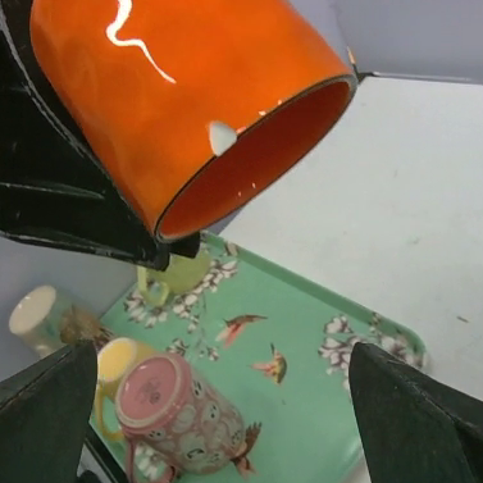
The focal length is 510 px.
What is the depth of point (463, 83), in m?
0.732
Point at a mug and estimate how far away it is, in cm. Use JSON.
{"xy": [172, 413], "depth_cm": 45.1}
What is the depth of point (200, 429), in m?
0.479
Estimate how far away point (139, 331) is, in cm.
72.0
